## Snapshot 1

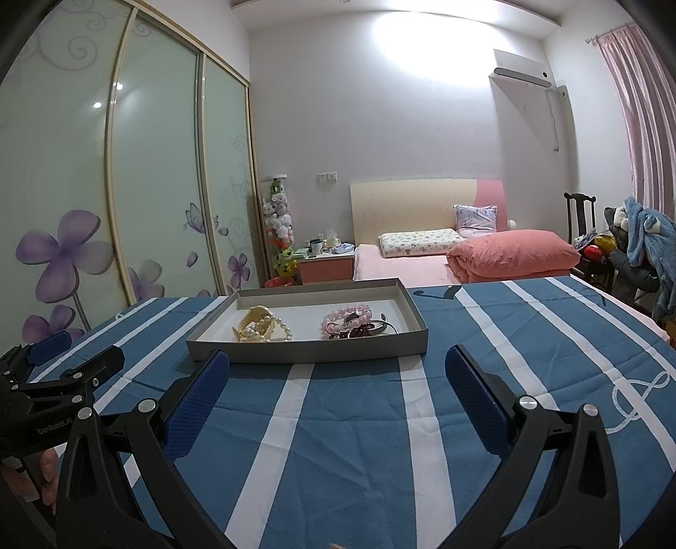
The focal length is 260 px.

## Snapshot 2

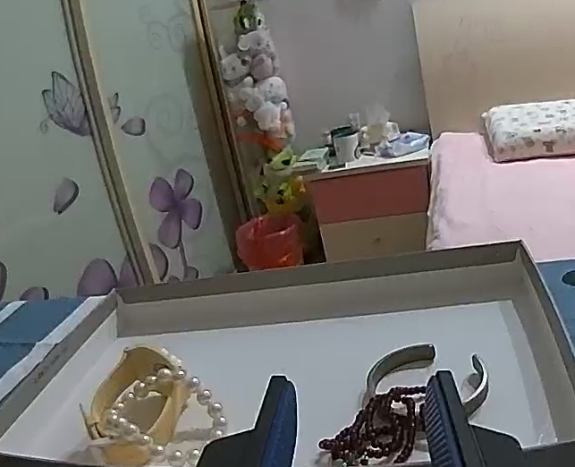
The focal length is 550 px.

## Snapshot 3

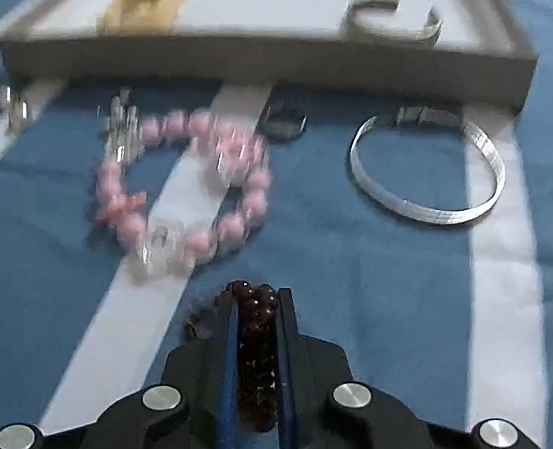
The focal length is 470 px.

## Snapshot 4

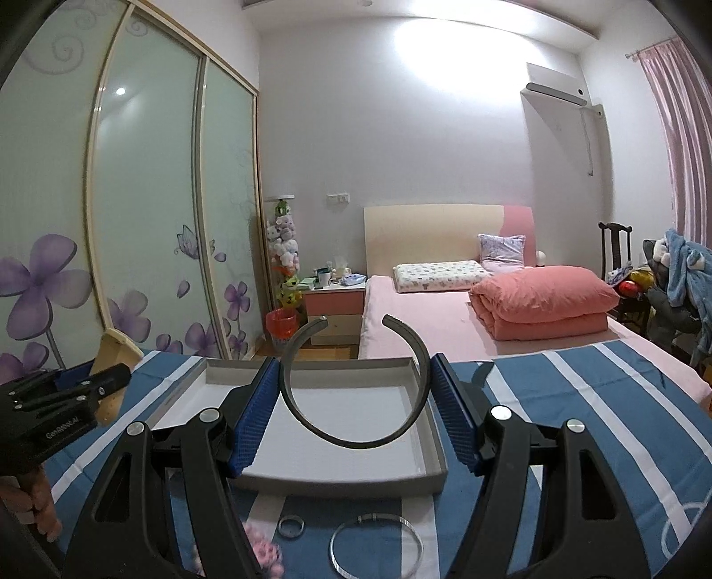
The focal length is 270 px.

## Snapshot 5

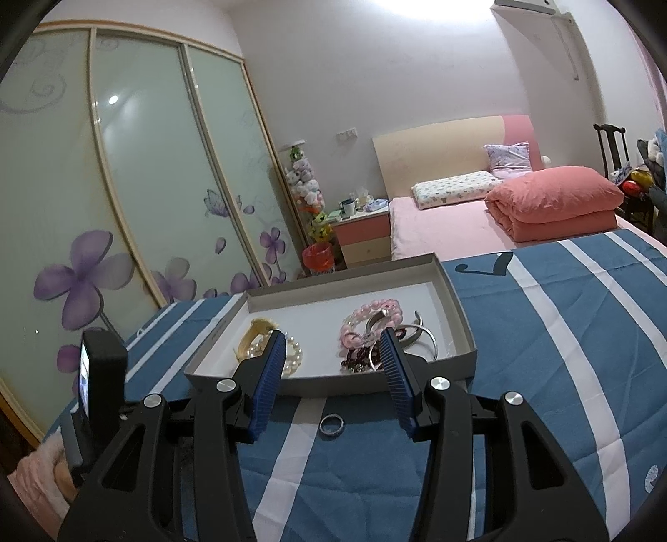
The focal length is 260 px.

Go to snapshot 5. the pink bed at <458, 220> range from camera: 51.4 inches
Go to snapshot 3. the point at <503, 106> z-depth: 9.0 inches
